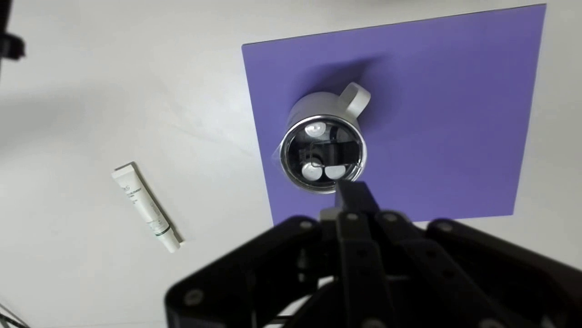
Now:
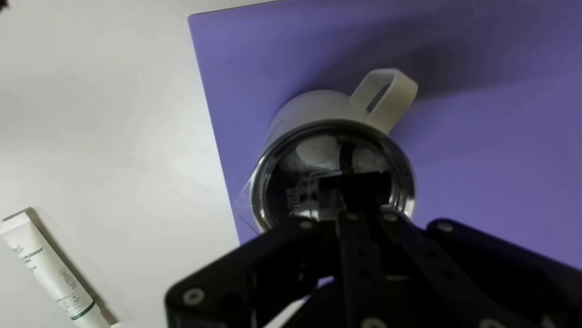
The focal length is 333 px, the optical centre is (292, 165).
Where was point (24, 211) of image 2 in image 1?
[130, 164]
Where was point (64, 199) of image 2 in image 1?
[155, 156]
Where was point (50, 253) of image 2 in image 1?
[144, 192]
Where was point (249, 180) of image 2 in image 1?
[280, 144]
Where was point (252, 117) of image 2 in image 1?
[278, 107]
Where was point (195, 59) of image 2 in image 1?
[244, 71]
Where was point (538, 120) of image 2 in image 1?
[460, 113]
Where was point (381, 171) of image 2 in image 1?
[352, 141]
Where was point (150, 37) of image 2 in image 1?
[217, 56]
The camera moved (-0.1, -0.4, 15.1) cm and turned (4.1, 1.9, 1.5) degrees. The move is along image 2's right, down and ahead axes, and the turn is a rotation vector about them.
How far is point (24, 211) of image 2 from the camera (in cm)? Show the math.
Match in image 1: (130, 164)
Lens distortion: small
With the camera's turn undone = (130, 164) rotated by (-4.1, -1.9, -1.5) degrees = (116, 193)
Shift in x = 116 - 24 = 92 px
Pixels from centre = 116 - 292 = -176 px
Depth = (focal length · move right - pixels from centre · move ahead) / shift = (333 · (-0.1) - (-176) · 15.1) / 92 = (-33.3 - (-2657.6)) / 92 = 2624.3 / 92 = 28.5 cm
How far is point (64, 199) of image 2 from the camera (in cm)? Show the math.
Match in image 1: (155, 156)
Lens distortion: small
With the camera's turn undone = (155, 156) rotated by (-4.1, -1.9, -1.5) degrees = (142, 184)
Shift in x = 142 - 64 = 78 px
Pixels from centre = 142 - 292 = -150 px
Depth = (focal length · move right - pixels from centre · move ahead) / shift = (333 · (-0.1) - (-150) · 15.1) / 78 = (-33.3 - (-2265)) / 78 = 2231.7 / 78 = 28.6 cm
